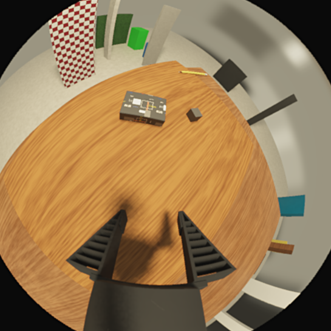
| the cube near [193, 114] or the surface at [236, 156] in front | The cube near [193, 114] |
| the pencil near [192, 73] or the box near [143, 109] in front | The box |
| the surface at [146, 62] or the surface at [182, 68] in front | The surface at [182, 68] |
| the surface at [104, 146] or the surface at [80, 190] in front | The surface at [80, 190] |
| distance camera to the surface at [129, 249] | 0.141 metres |
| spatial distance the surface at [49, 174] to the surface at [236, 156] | 0.405 metres |
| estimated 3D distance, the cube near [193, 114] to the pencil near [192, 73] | 0.211 metres |
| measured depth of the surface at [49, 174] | 0.118 metres |
